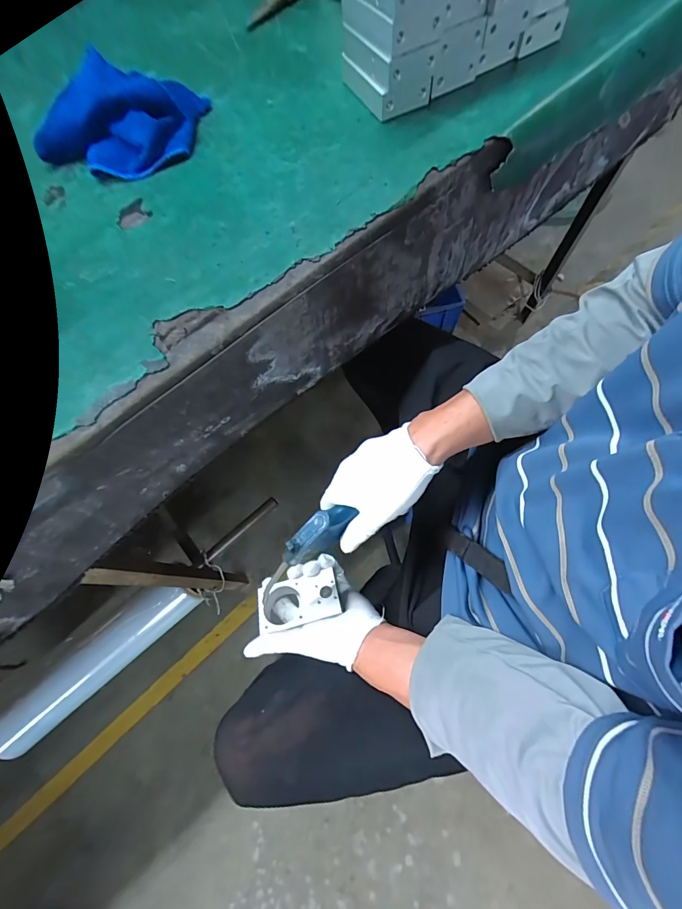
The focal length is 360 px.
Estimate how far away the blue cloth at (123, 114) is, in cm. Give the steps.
Edge pixels: (54, 100), (191, 155)
Real span ≈ 15.7 cm
Apparent span = sqrt((191 - 54)^2 + (155 - 100)^2) = 148 px
Distance = focal length * real span / apparent span = 360 * 15.7 / 148 = 38.2 cm
